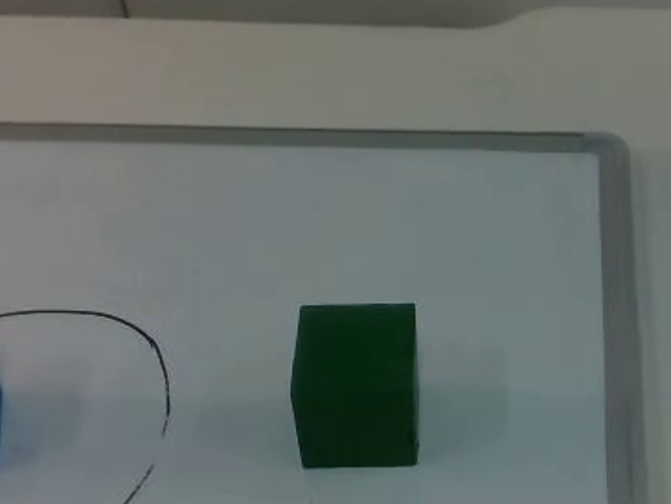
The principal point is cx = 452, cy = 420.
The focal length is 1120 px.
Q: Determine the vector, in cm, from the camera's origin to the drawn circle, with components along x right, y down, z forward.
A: -16.3, -1.0, 50.3
